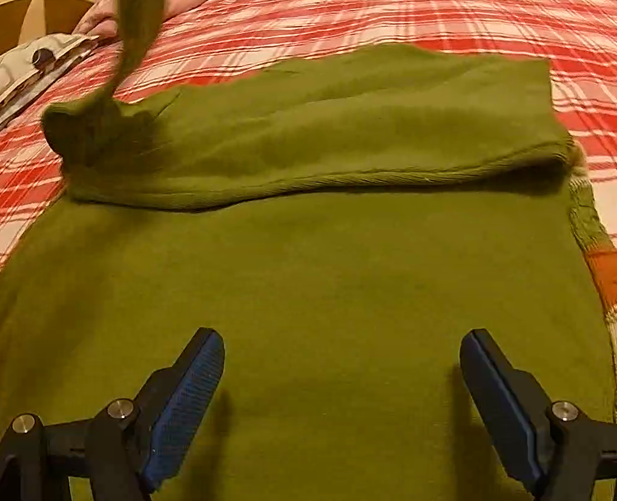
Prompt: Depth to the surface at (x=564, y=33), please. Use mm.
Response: 357 mm

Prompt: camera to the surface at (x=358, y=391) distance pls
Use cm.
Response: 13.1 cm

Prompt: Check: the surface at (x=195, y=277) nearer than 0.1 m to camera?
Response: No

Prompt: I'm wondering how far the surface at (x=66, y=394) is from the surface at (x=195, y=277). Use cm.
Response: 9.8 cm

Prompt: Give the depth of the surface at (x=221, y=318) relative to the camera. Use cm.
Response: 16.7 cm

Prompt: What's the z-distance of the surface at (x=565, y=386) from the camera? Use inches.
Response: 4.2 in

